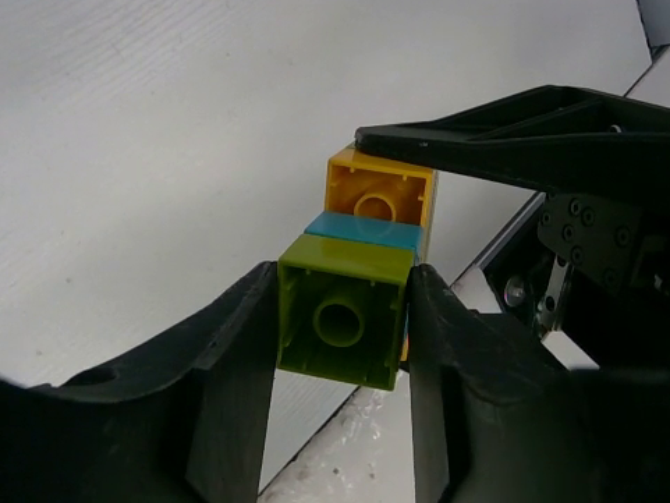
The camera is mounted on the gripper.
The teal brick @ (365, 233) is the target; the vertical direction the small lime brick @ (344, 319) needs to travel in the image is up.
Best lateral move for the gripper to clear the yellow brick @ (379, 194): left.
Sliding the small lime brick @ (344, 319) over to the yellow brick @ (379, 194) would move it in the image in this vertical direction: up.
